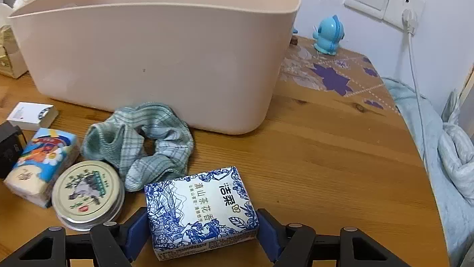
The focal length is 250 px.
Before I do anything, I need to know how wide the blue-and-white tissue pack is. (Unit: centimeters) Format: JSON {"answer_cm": 5.6}
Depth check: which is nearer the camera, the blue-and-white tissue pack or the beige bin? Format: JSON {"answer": "blue-and-white tissue pack"}
